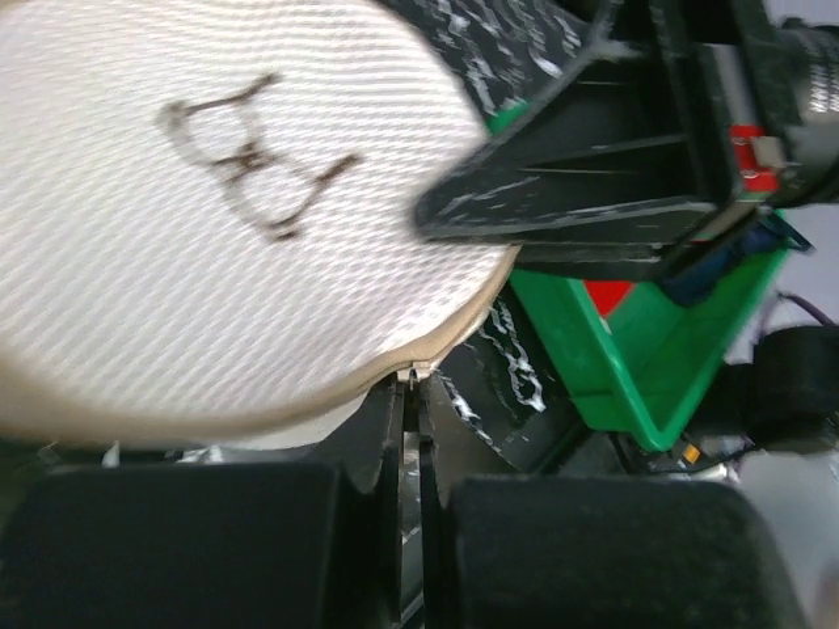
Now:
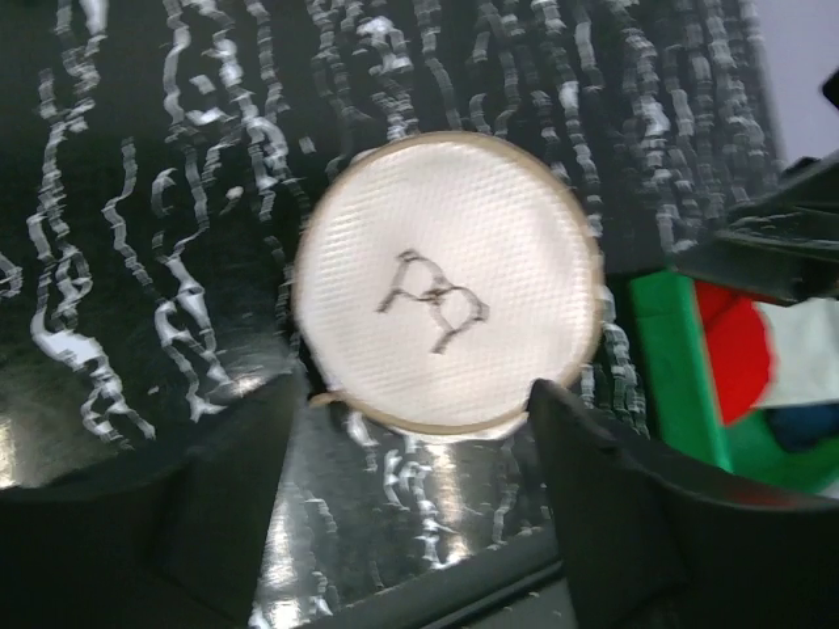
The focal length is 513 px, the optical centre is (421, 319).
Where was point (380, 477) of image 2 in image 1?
hidden
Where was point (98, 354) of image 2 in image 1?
out of view
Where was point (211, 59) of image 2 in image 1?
out of view
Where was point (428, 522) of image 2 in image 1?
hidden
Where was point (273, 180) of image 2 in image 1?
out of view
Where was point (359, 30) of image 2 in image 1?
out of view
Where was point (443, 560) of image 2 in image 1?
out of view
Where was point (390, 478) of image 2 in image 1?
hidden
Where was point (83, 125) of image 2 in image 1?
out of view
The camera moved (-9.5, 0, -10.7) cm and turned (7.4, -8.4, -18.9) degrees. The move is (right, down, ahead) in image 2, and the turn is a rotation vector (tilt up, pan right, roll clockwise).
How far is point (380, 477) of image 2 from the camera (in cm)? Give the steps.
Match in image 1: hidden, so can't triangulate
Estimated depth ≈ 32.7 cm
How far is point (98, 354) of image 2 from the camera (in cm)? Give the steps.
Match in image 1: out of view, so can't triangulate
Estimated depth ≈ 26.0 cm
